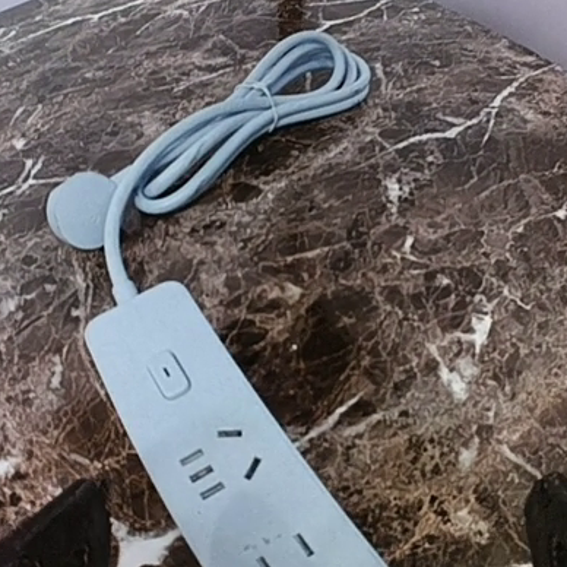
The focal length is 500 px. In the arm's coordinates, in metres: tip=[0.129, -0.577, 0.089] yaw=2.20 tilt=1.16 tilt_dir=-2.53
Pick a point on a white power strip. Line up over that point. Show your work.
White power strip: pixel (256, 515)
Spot straight below the gripper: (318, 544)
Offset right in the image ~ -0.018 m
Offset up in the image ~ 0.008 m
Image right, in the arm's axes = (cos(yaw), sin(yaw)) = (cos(2.20), sin(2.20)) = (-0.589, 0.808)
Image up, in the arm's axes = (-sin(yaw), cos(yaw)) = (-0.808, -0.589)
Move = offset right * image right + offset up * image up = -0.018 * (-0.589, 0.808) + 0.008 * (-0.808, -0.589) = (0.004, -0.019) m
Target = tip + move = (0.129, -0.577) + (0.004, -0.019) = (0.133, -0.596) m
Length of the move = sqrt(0.004**2 + (-0.019)**2) = 0.019 m
Lined up before moving (within 0.02 m)? 0.019 < 0.02, so yes
